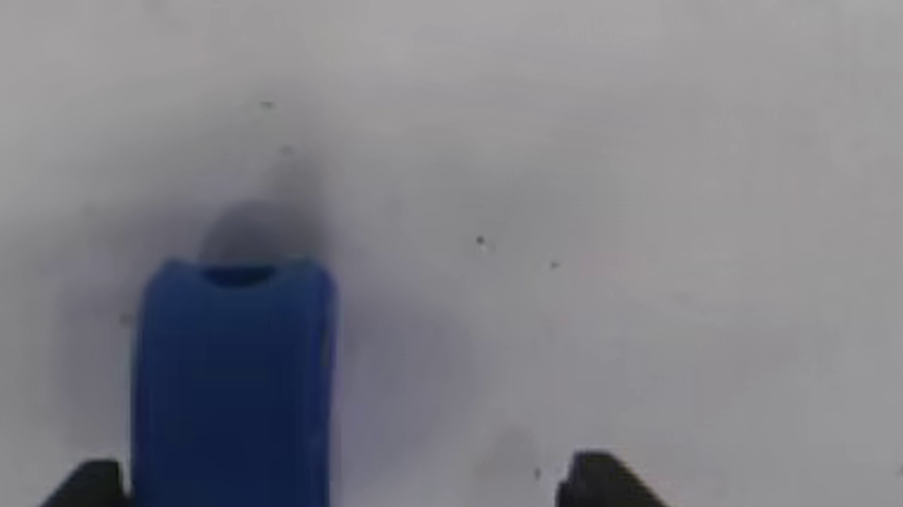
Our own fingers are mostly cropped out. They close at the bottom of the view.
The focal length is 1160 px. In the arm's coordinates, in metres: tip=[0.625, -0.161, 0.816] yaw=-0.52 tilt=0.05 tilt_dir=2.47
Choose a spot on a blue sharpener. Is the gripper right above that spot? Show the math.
Blue sharpener: at (235, 339)
Spot straight below the gripper: (337, 491)
Gap right in the image ≈ -0.010 m
Gap up in the image ≈ 0.019 m
Image right, in the arm's axes = (cos(yaw), sin(yaw)) = (cos(-0.52), sin(-0.52)) = (0.868, -0.497)
Image up, in the arm's axes = (-sin(yaw), cos(yaw)) = (0.497, 0.868)
Move = gap right × image right + gap up × image up = -0.010 × (0.868, -0.497) + 0.019 × (0.497, 0.868) = (0.001, 0.021) m
Target = tip + move = (0.625, -0.161) + (0.001, 0.021) = (0.626, -0.140) m
Distance to move = √(0.001² + 0.021²) = 0.021 m
Lined up (within 0.02 m)? 0.021 ≥ 0.02, so no
